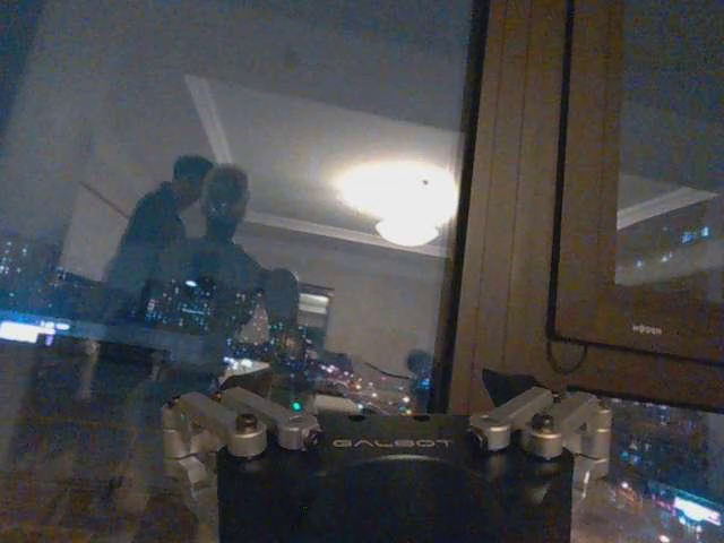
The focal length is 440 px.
what is distance of the spot at pixel 32,396 to the camera -> approximately 0.448 m
So how far is the spot at pixel 32,396 from the spot at pixel 165,387? -> approximately 0.133 m
From the camera, how far is the spot at pixel 135,311? -> approximately 0.472 m
What depth would a depth sensor at the camera report for the spot at pixel 152,394? -> approximately 0.457 m
Say the depth of the spot at pixel 515,370. -> approximately 0.470 m
So how far away from us is the spot at pixel 165,387 in this picture? -> approximately 0.459 m
